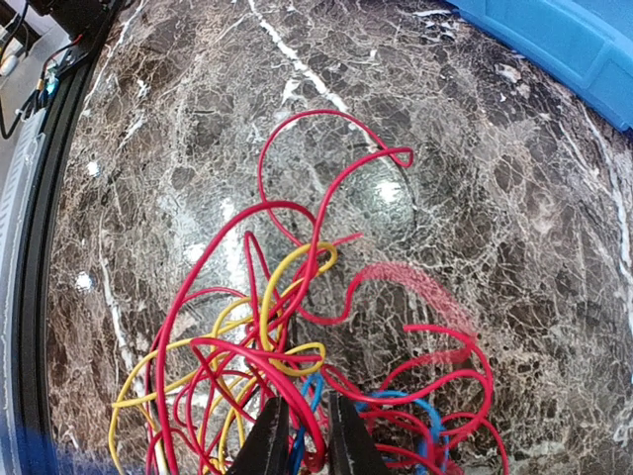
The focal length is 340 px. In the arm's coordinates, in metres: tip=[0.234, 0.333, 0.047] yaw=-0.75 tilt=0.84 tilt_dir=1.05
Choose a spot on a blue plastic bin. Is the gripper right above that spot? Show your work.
Blue plastic bin: at (550, 40)
Spot straight below the gripper: (308, 410)
Error right in the image ≈ 0.121 m
Error up in the image ≈ 0.146 m
Image right, in the arm's axes = (cos(yaw), sin(yaw)) = (cos(-0.75), sin(-0.75)) = (0.732, -0.682)
Image up, in the arm's axes = (-sin(yaw), cos(yaw)) = (0.682, 0.732)
Move = error right × image right + error up × image up = 0.121 × (0.732, -0.682) + 0.146 × (0.682, 0.732) = (0.188, 0.024) m
New position = tip + move = (0.234, 0.333) + (0.188, 0.024) = (0.422, 0.357) m
Length of the move = √(0.188² + 0.024²) = 0.190 m
Lined up (within 0.02 m)? 0.190 ≥ 0.02, so no
